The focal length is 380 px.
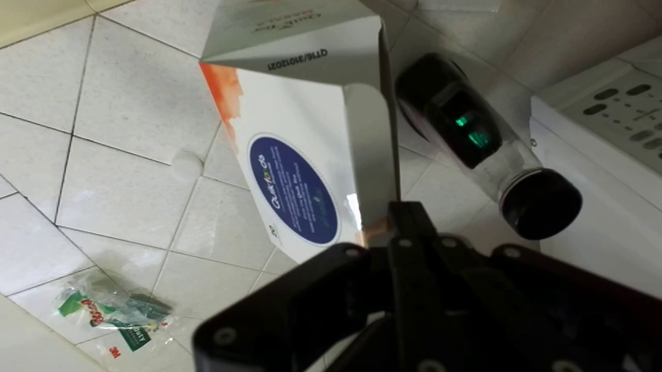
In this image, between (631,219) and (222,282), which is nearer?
(631,219)

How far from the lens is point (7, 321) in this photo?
17.32 inches

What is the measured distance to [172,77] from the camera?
31.4 centimetres

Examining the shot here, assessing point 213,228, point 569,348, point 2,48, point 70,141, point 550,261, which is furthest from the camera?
point 213,228

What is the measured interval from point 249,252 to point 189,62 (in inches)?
8.88

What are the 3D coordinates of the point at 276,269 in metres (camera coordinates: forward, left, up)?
(0.472, 0.071, -0.102)

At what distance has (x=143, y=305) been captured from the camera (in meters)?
0.446

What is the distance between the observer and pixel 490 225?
19.29 inches

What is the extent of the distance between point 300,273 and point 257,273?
1.244 feet

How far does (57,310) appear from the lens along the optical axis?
0.414 m

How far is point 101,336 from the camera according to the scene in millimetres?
485

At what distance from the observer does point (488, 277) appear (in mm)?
101

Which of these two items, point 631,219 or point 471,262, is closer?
point 471,262

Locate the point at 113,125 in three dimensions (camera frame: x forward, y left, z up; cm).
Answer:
(32.8, 19.1, 5.4)

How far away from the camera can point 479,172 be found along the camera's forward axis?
0.261 metres

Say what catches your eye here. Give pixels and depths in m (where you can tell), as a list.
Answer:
- microwave (610, 165): 0.292 m
- white disc (186, 165): 0.363 m
- tiled counter (124, 191): 0.368 m
- black-capped bottle (473, 136): 0.266 m
- box (295, 170)
- crumpled clear wrapper (116, 316)

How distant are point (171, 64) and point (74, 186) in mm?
156

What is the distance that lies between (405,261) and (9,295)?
0.494 metres
